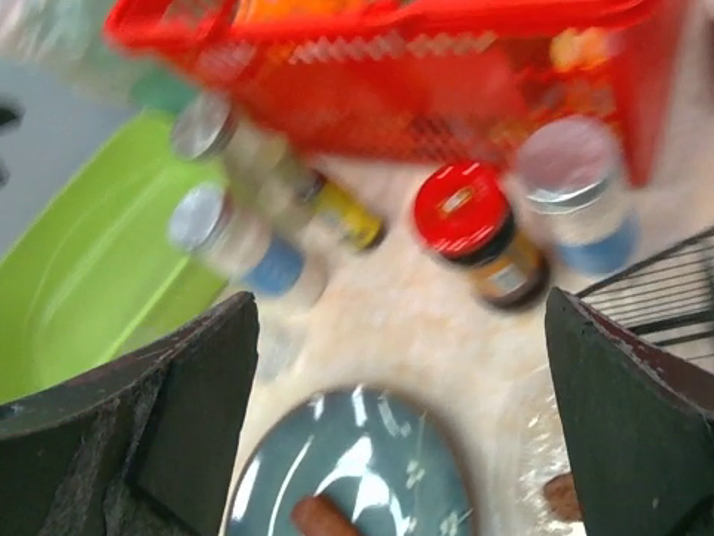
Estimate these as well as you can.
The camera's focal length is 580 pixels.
[request] If I flick the silver-lidded jar at 569,167 sideways toward whichever left-or-right border of the image is farthest, does it go right or left?
[reply] left
[request] In the camera image, if the gripper moves a little to the left, is it moving away from or toward the silver-lidded jar at 569,167?
[reply] away from
